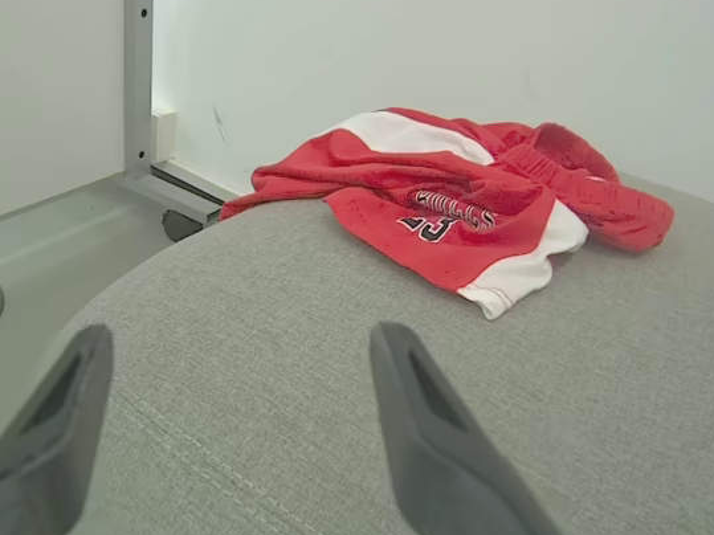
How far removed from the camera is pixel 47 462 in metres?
0.07

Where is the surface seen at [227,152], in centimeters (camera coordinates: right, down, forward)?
(-21.1, -18.7, 104.1)

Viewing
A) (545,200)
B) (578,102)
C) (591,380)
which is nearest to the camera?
(591,380)

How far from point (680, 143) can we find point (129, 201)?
2.696 ft

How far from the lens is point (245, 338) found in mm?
313

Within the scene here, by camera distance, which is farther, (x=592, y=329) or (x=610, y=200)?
(x=610, y=200)

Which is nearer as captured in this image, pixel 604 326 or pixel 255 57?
pixel 604 326

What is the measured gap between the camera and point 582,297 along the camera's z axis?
1.221 ft

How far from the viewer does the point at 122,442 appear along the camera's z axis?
0.28 meters

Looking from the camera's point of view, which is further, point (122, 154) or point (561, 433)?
point (122, 154)

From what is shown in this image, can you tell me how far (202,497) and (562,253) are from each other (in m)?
0.26

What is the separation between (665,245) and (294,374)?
27.1 centimetres

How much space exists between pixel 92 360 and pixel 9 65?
33.21 inches

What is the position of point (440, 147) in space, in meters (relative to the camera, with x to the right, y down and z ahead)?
(0.062, -0.092, 0.526)

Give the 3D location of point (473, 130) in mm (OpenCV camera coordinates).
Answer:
(89, -107, 542)

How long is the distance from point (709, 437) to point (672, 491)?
0.126 ft

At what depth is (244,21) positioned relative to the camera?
0.95 meters

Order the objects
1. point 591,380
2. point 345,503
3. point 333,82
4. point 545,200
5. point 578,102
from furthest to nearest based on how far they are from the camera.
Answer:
point 333,82
point 578,102
point 545,200
point 591,380
point 345,503

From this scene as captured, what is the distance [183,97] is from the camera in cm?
105.1

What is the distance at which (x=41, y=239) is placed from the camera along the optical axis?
95.6 centimetres

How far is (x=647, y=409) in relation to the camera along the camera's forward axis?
304mm

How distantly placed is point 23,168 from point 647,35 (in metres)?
0.77

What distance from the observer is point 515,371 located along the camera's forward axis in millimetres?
314
